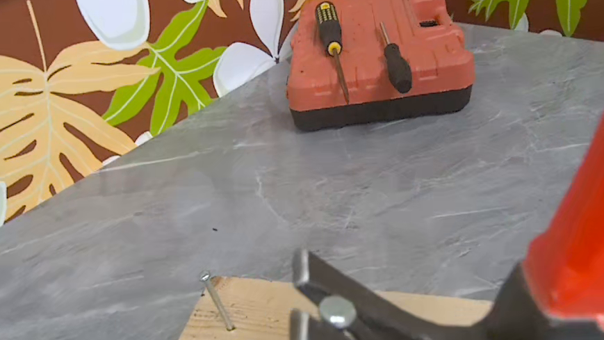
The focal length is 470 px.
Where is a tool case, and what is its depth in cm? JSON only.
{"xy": [407, 5], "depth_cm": 57.8}
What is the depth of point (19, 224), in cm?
47.6
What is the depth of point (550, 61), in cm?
54.0
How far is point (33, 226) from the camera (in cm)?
46.8
